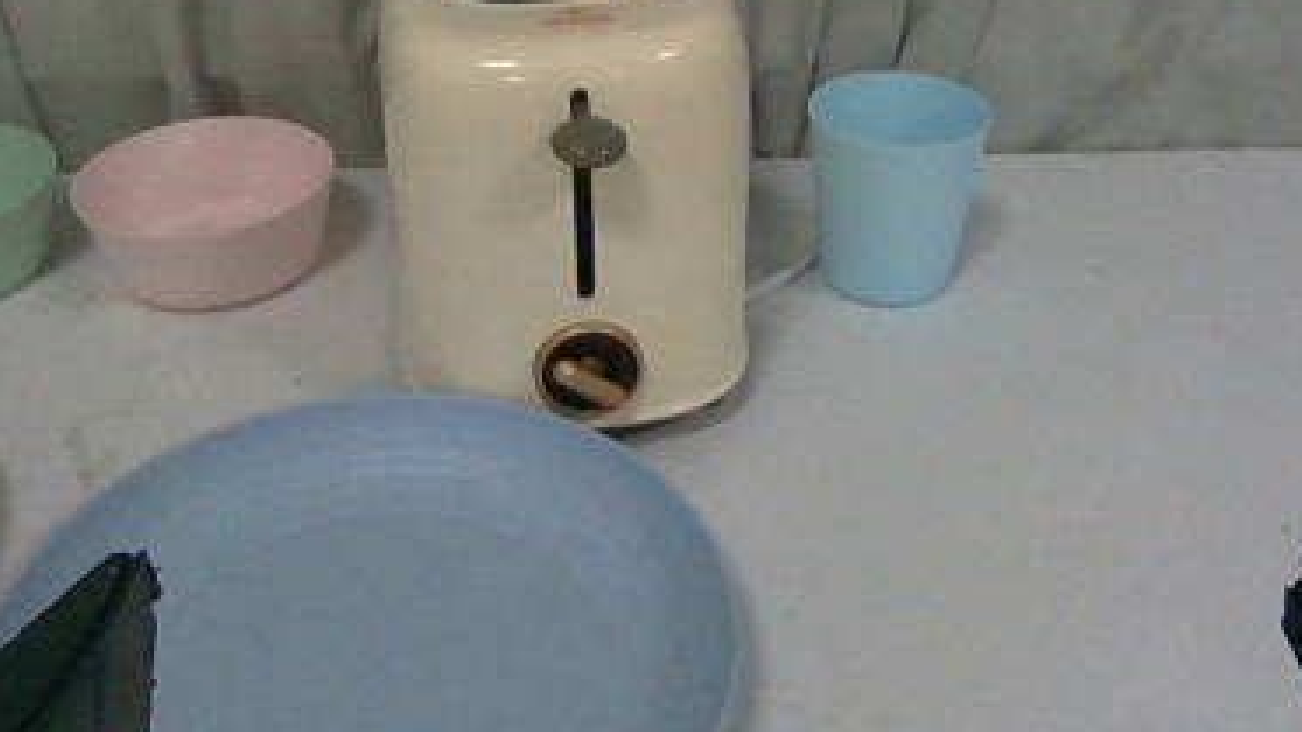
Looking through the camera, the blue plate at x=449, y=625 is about 44.4 cm away.
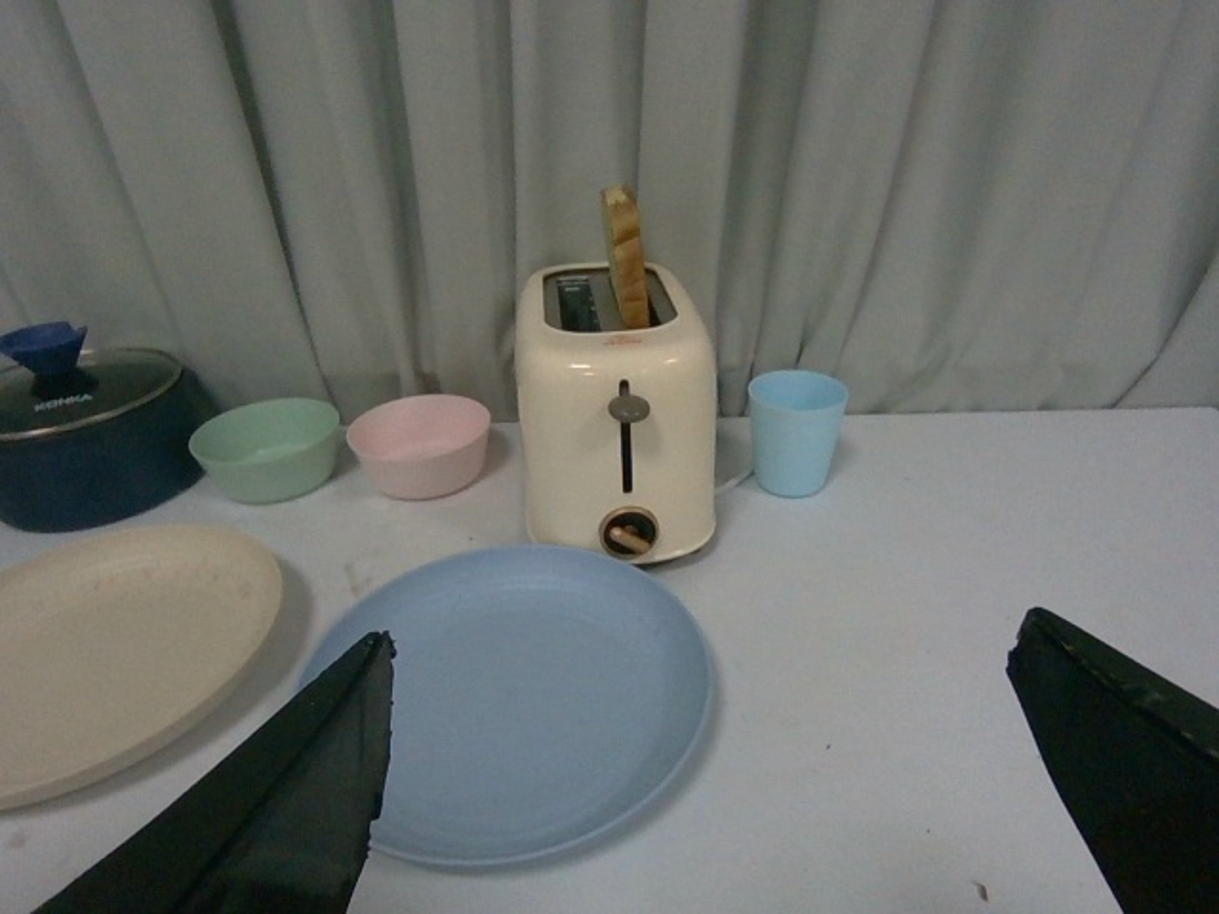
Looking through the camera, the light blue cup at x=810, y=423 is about 56.6 cm away.
